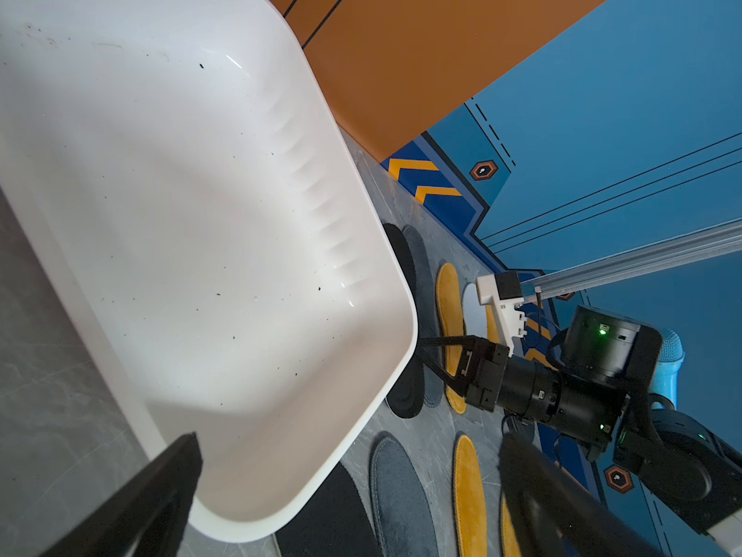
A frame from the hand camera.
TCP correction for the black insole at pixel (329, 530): left: 0.02 m and down: 0.20 m
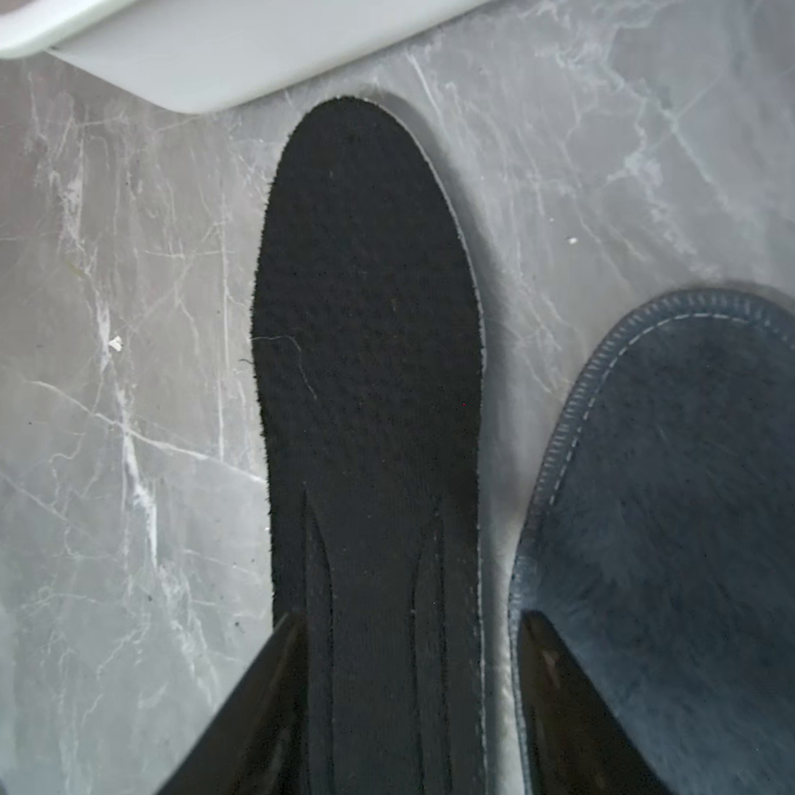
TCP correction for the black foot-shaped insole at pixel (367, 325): left: 0.02 m and up: 0.03 m
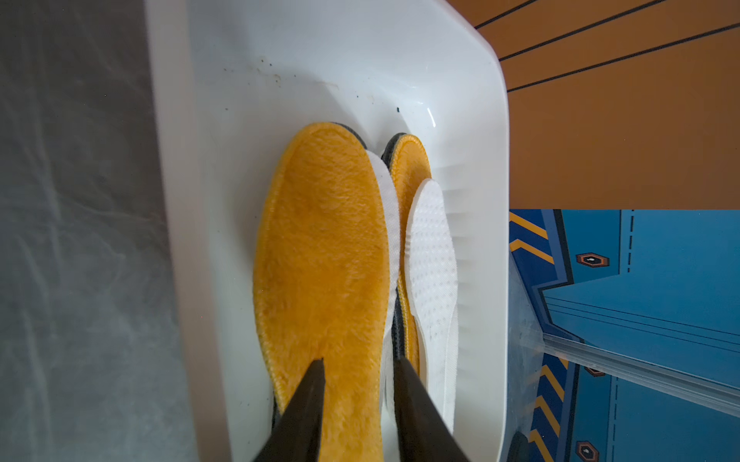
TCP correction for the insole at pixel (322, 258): left: 0.02 m and up: 0.02 m
